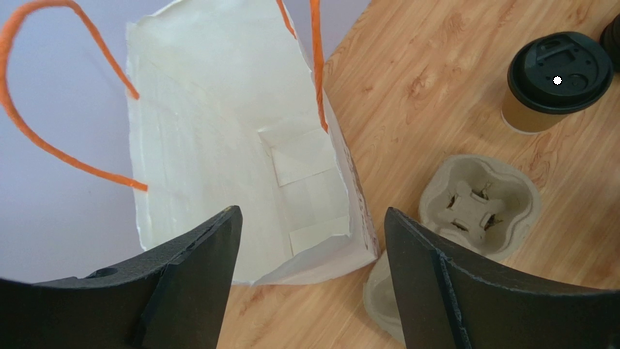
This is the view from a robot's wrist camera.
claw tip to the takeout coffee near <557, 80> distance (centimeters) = 31.0
